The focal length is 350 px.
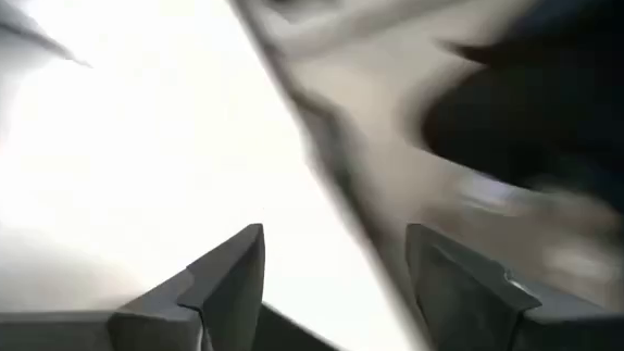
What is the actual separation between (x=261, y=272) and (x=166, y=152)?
26.2cm

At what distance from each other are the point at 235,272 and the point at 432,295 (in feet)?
0.160

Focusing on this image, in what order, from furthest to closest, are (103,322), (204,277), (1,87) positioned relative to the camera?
1. (1,87)
2. (204,277)
3. (103,322)

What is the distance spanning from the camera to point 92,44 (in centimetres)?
39.1

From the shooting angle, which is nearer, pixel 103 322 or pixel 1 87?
pixel 103 322

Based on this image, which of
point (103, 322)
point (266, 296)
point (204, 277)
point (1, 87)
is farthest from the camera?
point (1, 87)

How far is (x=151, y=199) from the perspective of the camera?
300 millimetres

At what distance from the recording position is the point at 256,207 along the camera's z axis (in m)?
0.298

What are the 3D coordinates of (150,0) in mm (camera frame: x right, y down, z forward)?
(-199, -215, 426)

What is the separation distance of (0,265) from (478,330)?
1.147 ft

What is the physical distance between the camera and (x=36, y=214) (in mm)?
292

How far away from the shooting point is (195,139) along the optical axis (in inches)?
13.04

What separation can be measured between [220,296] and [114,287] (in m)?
0.248

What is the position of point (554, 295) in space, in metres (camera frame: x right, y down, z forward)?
(0.044, 0.022, 0.064)

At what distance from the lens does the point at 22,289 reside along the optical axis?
10.31 inches

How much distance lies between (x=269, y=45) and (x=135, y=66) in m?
0.147

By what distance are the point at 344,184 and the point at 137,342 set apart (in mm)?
265

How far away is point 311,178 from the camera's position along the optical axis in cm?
31.1

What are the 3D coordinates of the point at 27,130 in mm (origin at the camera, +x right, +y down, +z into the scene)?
(-279, -44, 335)

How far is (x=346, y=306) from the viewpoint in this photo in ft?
0.848

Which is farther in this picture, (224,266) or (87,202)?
(87,202)

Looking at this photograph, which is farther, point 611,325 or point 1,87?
point 1,87

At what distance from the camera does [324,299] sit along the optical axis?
26.1 cm
